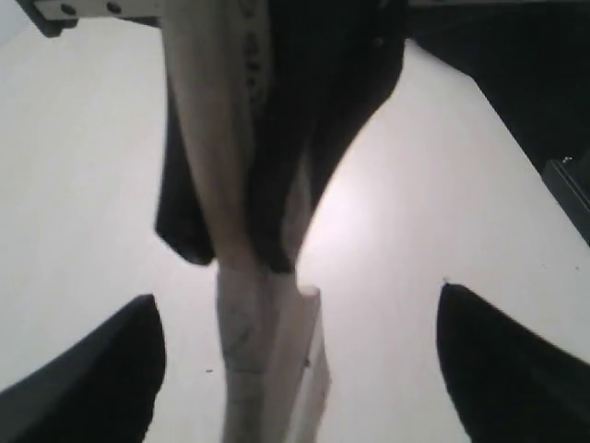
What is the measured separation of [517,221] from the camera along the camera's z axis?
440 mm

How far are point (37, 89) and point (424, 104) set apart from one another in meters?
0.486

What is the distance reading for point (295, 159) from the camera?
9.0 centimetres

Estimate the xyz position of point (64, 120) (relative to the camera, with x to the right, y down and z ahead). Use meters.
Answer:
(-0.258, -0.091, 0.516)

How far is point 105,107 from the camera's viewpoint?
0.545 meters

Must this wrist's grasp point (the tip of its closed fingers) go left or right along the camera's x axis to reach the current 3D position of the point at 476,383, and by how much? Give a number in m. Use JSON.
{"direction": "right", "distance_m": 0.035}

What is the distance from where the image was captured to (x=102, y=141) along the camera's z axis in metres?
0.493

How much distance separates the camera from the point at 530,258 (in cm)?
40.5

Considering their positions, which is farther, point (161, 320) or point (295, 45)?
point (161, 320)

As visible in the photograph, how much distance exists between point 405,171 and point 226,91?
1.395 ft

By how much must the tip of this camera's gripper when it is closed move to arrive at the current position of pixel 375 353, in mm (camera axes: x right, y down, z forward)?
(57, 76, 205)

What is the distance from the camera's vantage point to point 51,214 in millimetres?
403

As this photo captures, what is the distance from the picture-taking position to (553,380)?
7.2 centimetres

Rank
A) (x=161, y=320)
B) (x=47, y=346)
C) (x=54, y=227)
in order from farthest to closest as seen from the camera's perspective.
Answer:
1. (x=54, y=227)
2. (x=47, y=346)
3. (x=161, y=320)

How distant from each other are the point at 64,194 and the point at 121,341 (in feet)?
1.243

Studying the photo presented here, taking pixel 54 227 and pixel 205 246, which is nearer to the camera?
pixel 205 246

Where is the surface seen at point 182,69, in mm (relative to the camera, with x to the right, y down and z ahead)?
(-19, -22, 77)

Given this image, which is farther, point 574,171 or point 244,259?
point 574,171

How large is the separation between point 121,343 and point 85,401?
0.058ft

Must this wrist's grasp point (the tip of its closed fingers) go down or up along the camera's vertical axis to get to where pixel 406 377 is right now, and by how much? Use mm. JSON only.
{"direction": "down", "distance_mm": 89}

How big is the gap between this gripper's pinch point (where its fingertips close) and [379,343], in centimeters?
23.1

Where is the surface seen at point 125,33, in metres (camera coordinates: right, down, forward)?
(-0.260, -0.260, 0.711)

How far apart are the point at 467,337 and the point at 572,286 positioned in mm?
357

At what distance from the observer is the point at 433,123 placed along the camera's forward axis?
562mm

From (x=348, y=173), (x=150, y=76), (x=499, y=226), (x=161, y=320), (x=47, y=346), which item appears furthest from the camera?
(x=150, y=76)

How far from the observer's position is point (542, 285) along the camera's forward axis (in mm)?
385
